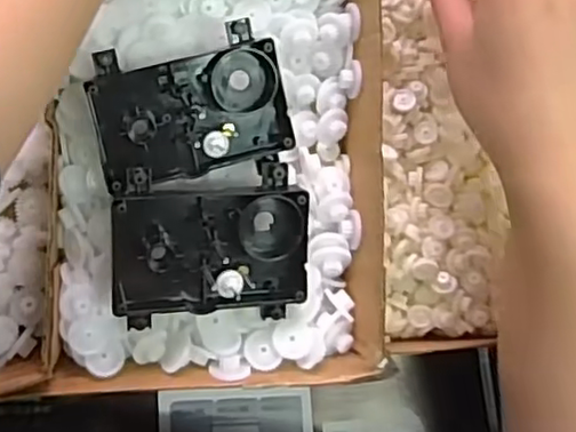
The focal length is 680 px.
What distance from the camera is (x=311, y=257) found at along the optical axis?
39.1 cm

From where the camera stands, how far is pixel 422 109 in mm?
401

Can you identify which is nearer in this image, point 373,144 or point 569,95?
point 569,95

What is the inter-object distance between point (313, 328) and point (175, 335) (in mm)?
74

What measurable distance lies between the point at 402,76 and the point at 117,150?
166 mm

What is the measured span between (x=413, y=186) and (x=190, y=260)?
0.131 metres

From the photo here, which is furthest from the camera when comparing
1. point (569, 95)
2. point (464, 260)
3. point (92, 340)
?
point (464, 260)

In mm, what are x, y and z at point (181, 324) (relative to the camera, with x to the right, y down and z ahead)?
(-59, 57, 377)

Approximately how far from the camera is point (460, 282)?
0.399 meters

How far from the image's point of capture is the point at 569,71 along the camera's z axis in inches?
12.04

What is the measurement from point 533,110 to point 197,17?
176mm

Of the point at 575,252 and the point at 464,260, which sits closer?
the point at 575,252

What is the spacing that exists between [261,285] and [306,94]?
10.9 centimetres

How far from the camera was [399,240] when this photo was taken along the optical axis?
15.47 inches

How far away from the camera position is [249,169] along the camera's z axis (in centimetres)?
38.3

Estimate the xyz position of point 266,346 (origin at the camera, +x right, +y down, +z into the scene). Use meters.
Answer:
(-0.013, 0.067, 0.377)

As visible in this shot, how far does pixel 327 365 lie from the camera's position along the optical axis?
0.381 meters

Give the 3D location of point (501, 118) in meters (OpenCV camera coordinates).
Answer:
(0.092, -0.045, 0.316)

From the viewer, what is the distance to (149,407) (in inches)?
15.81

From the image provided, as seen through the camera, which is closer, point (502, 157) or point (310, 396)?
point (502, 157)

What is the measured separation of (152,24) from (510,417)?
10.47 inches

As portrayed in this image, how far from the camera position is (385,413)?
0.427m

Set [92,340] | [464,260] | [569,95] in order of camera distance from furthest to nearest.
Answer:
[464,260] > [92,340] > [569,95]
